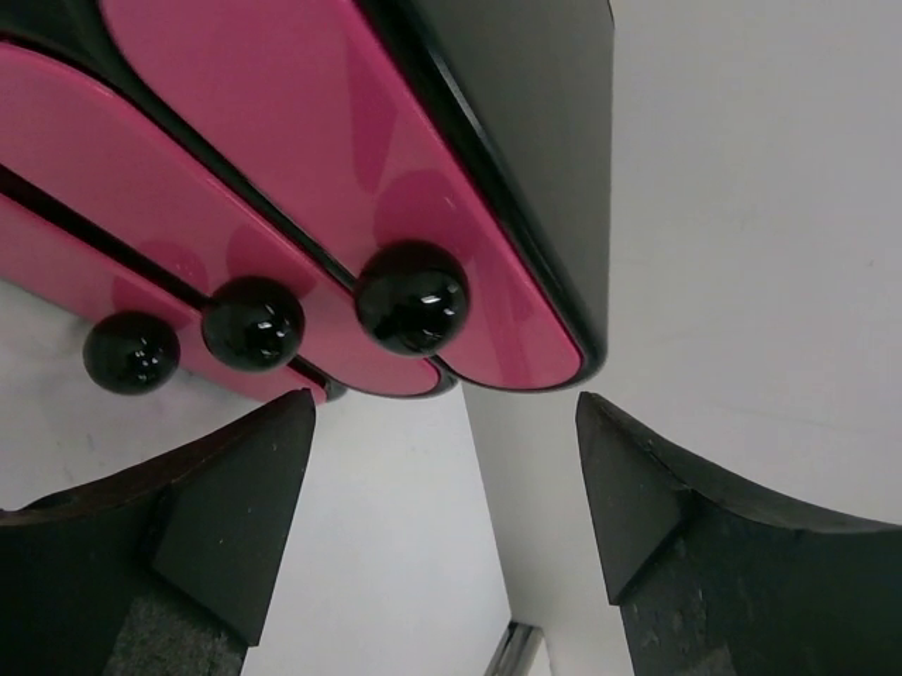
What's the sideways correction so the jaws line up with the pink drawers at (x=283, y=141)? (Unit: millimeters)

33 millimeters to the left

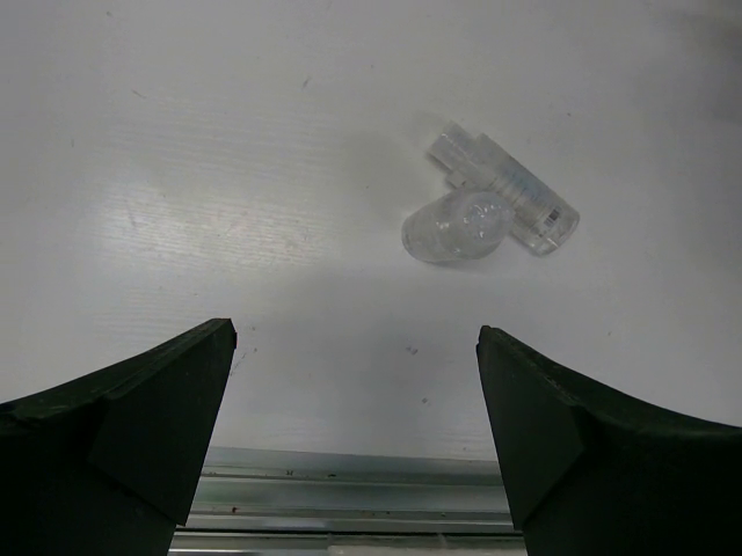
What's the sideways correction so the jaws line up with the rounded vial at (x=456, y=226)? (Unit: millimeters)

49 millimeters to the right

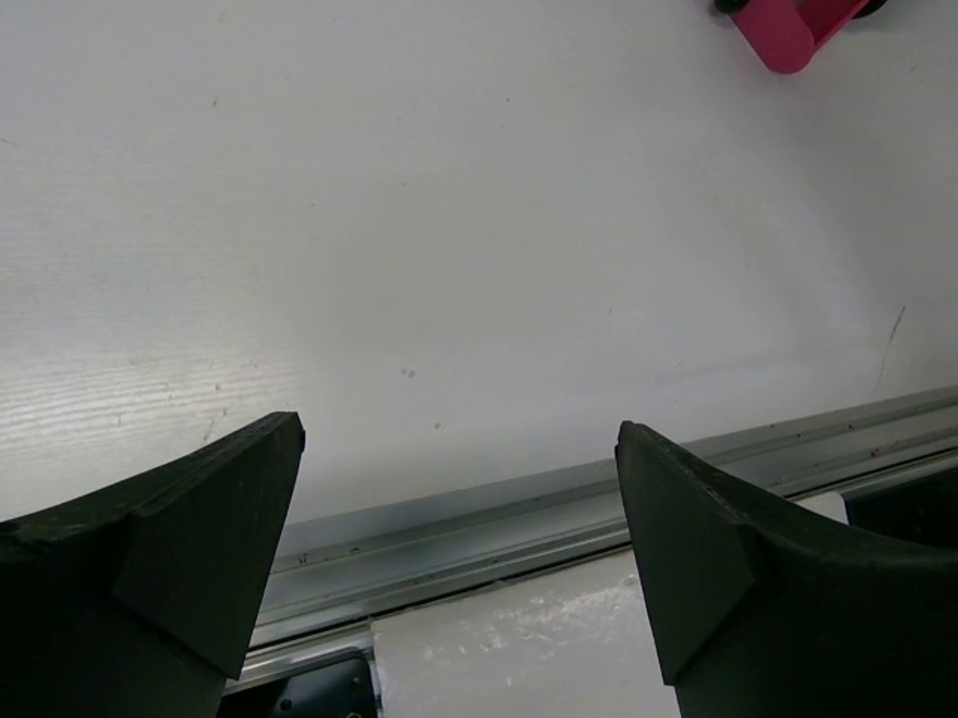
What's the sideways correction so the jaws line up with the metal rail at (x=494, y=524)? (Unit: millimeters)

16 millimeters to the right

